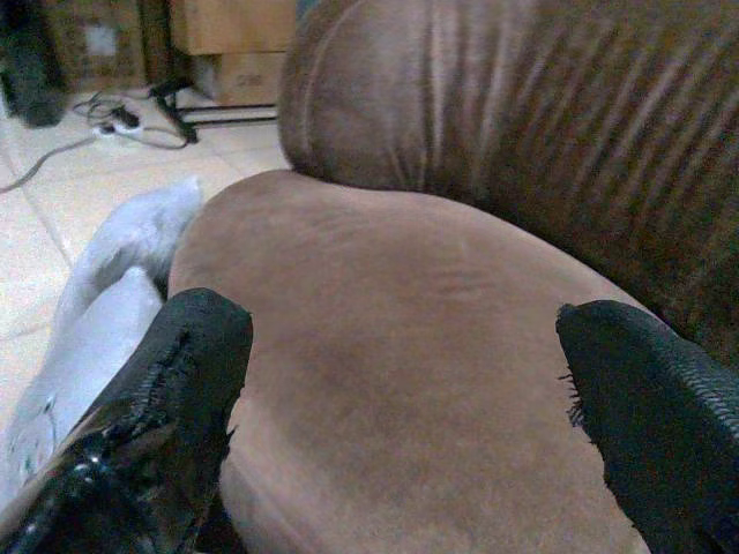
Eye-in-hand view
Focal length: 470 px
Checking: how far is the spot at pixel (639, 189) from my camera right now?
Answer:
Roughly 56.6 cm
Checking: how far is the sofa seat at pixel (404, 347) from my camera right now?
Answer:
Roughly 39.4 cm
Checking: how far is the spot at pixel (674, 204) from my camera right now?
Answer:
Roughly 53.9 cm
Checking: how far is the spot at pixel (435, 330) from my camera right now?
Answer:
Roughly 41.6 cm
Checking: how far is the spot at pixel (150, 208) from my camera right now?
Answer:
Roughly 58.4 cm
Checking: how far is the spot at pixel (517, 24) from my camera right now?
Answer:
Roughly 63.1 cm
